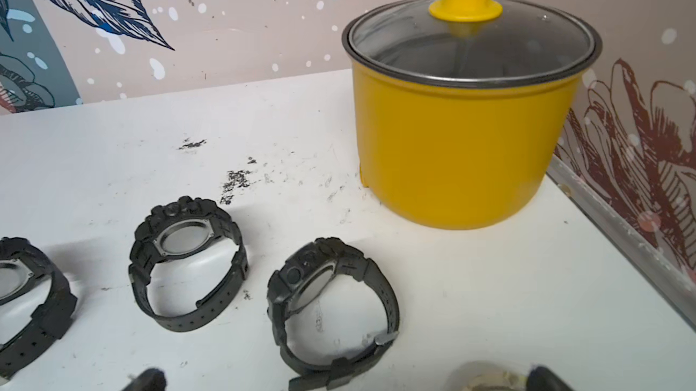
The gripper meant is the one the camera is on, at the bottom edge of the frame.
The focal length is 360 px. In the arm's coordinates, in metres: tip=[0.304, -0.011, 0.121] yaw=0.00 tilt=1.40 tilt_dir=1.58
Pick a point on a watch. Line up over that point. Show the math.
Watch: at (324, 258)
Where the gripper would land: below the image
Error right in the image ≈ -0.017 m
Error up in the image ≈ 0.096 m
Image right, in the arm's axes = (cos(yaw), sin(yaw)) = (cos(0.00), sin(0.00)) = (1.000, 0.000)
Image up, in the arm's axes = (-sin(yaw), cos(yaw)) = (0.000, 1.000)
Move = error right × image right + error up × image up = -0.017 × (1.000, 0.000) + 0.096 × (0.000, 1.000) = (-0.017, 0.096) m
Target = tip + move = (0.304, -0.011) + (-0.017, 0.096) = (0.287, 0.085) m
Distance to move = √((-0.017)² + 0.096²) = 0.097 m
Lined up already (within 0.02 m)? 0.097 ≥ 0.02, so no
